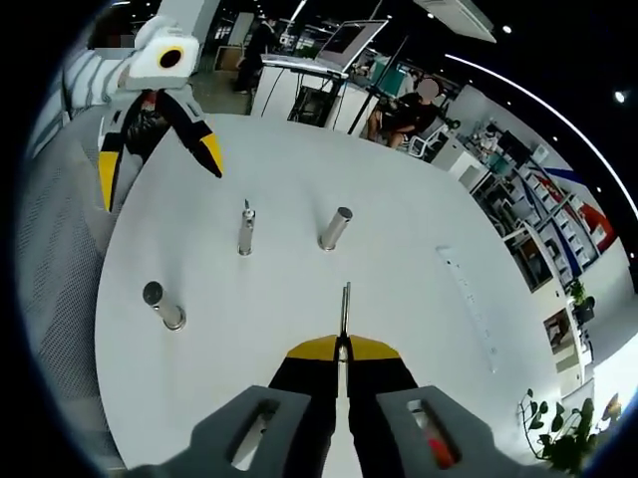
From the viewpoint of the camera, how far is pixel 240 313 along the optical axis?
19.4 centimetres

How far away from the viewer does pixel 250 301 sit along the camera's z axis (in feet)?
0.677

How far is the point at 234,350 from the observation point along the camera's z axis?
169mm

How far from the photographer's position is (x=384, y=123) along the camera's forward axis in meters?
1.906

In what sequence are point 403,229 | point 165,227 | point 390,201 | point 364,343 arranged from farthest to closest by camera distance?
point 390,201
point 403,229
point 165,227
point 364,343

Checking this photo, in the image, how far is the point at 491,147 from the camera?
2906 millimetres

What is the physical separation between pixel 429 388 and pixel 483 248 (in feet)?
2.156

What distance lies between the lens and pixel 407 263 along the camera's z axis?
13.48 inches

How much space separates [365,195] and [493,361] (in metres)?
0.443

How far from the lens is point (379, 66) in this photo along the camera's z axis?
1359mm

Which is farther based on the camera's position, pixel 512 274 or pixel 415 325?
pixel 512 274

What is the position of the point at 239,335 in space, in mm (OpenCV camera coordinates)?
(-91, 90, 180)

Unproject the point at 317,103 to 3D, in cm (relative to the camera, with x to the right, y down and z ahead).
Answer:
(-17.5, -165.8, 209.8)

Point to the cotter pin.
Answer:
(346,310)

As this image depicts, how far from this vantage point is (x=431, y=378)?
0.730 feet

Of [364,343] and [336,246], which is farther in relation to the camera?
[336,246]

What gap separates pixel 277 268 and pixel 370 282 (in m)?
0.127

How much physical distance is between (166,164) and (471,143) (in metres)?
4.776
